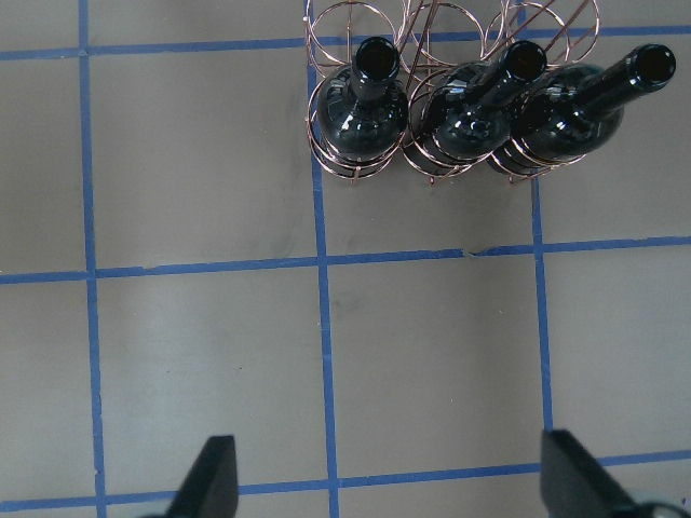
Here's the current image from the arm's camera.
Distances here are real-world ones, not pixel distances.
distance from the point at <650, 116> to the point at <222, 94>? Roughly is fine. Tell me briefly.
Around 47 centimeters.
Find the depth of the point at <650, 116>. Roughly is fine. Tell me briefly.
It's about 56 centimeters away.
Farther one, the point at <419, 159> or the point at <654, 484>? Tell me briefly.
That's the point at <654, 484>.
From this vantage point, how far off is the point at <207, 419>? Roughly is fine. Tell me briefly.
53 centimeters from the camera.
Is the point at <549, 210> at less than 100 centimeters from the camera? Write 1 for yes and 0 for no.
1
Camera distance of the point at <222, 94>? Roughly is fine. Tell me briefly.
54 centimeters.
